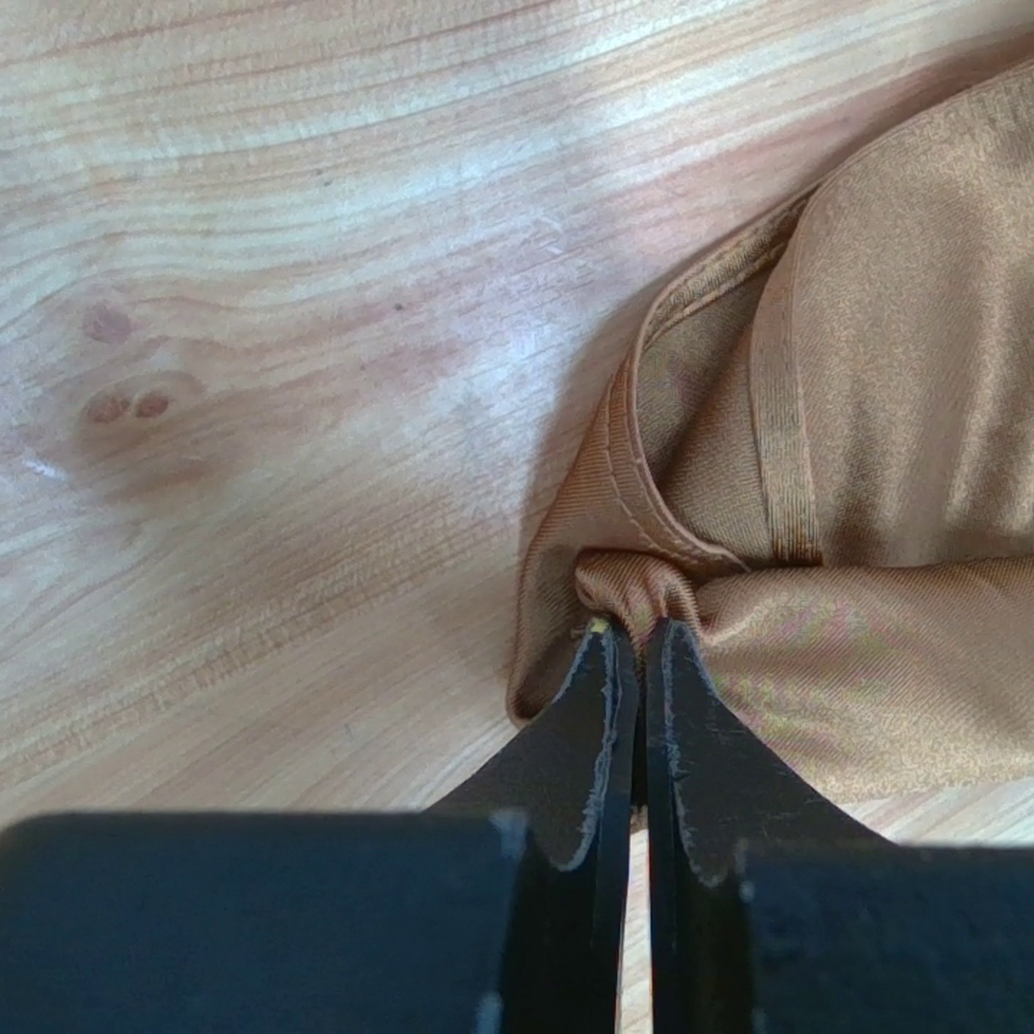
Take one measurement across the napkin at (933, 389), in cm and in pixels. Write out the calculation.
Real size ≈ 12.4 cm
Endpoints: (877, 140), (1022, 777)
Apparent size = √((1022 − 877)² + (777 − 140)²) = 653 px
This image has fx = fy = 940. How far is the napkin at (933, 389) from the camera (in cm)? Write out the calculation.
Distance from the camera = focal length × real size / apparent size = 940 × 12.4 / 653 = 17.8 cm
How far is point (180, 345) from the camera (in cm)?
12.4
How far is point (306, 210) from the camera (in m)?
0.126
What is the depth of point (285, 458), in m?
0.133
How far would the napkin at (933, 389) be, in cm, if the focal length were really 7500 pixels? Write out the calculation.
Distance from the camera = focal length × real size / apparent size = 7500 × 12.4 / 653 = 142.4 cm
